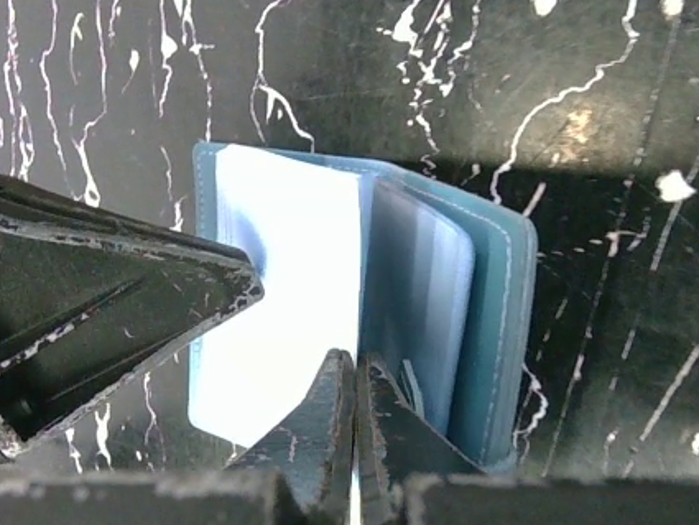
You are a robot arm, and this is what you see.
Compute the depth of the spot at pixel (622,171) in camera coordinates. 13.8cm, roughly.
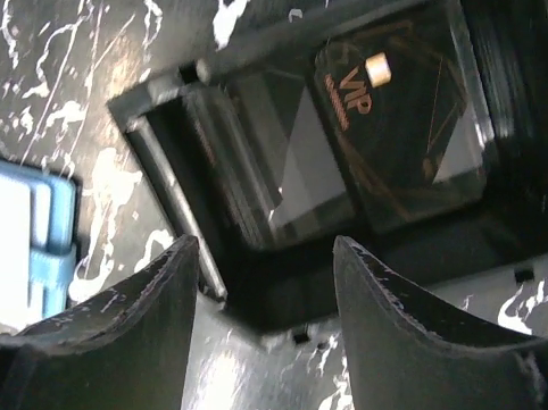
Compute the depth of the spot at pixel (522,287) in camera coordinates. 25.6cm, roughly.
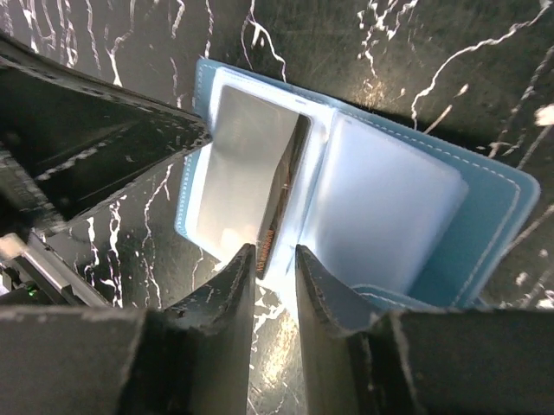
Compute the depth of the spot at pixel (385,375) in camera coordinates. 4.5cm, roughly.
